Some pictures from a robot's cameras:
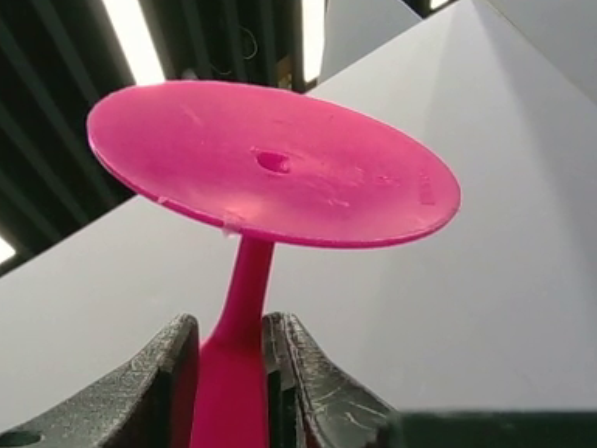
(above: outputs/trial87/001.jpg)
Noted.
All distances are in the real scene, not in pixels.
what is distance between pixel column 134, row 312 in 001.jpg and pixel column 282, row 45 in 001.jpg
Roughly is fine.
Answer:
About 7 ft.
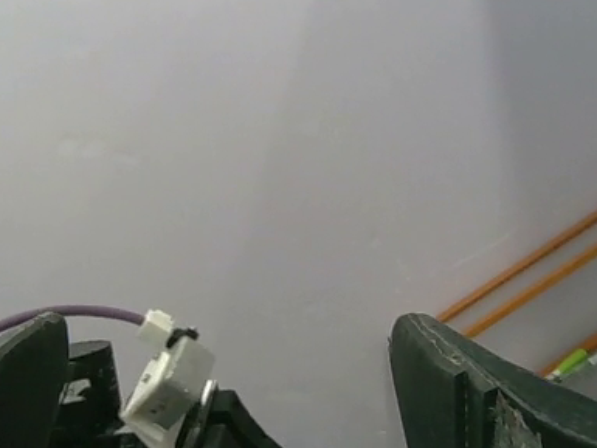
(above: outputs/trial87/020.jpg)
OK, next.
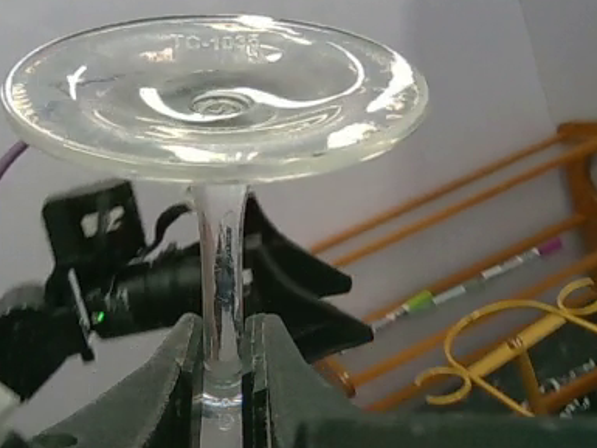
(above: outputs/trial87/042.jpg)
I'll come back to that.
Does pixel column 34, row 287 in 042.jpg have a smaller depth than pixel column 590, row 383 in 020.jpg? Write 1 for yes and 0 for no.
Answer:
1
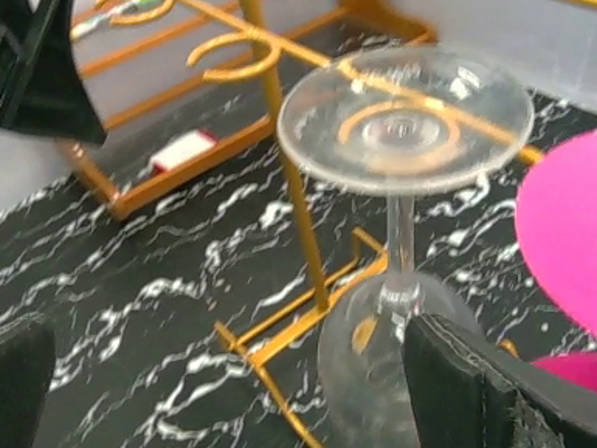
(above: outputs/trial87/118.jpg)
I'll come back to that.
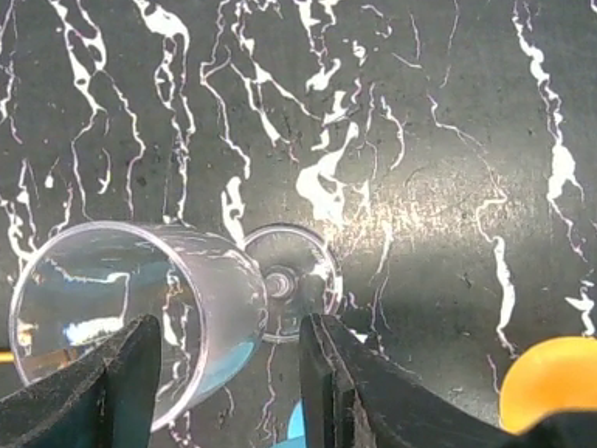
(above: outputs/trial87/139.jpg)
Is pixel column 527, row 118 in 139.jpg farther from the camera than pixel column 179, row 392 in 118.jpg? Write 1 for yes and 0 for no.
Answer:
0
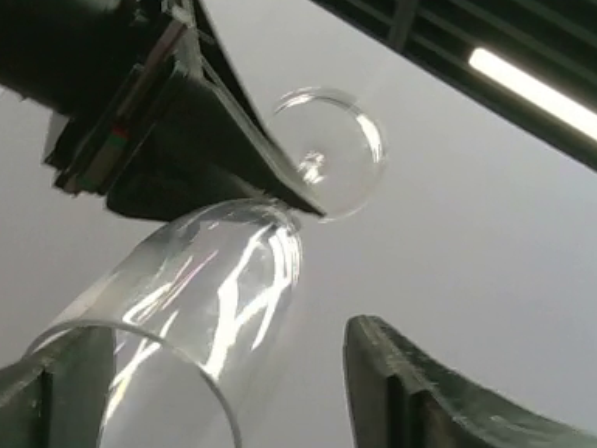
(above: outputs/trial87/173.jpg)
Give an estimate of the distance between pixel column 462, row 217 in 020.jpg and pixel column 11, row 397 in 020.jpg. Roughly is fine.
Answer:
About 2 ft.
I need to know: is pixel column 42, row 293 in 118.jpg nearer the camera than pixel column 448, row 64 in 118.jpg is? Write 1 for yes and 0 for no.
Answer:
0
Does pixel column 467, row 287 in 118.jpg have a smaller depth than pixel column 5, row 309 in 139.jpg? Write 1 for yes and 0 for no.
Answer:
0
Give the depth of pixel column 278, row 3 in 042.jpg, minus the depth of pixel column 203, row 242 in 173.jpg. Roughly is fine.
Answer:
2 ft.
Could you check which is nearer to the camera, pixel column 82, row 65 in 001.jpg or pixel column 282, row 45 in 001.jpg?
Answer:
Pixel column 82, row 65 in 001.jpg.
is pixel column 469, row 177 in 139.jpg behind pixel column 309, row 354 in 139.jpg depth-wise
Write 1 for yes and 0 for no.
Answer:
1
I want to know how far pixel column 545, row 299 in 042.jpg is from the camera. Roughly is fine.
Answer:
About 3 ft.
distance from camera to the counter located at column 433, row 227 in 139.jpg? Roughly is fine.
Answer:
About 1 ft.
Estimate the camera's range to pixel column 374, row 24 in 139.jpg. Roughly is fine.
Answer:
About 1 ft.
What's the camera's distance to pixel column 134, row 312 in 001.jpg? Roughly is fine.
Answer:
About 2 ft.
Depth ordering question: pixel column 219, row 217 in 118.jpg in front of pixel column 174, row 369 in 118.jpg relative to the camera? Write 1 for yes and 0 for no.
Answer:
0
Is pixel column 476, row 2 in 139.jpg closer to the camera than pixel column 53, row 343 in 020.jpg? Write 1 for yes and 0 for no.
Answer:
0
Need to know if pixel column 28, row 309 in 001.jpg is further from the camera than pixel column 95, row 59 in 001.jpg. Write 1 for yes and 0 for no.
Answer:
0
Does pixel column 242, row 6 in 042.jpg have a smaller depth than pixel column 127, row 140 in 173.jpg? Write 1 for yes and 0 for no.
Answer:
0
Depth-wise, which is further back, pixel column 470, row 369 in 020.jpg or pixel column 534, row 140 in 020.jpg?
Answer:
Pixel column 534, row 140 in 020.jpg.
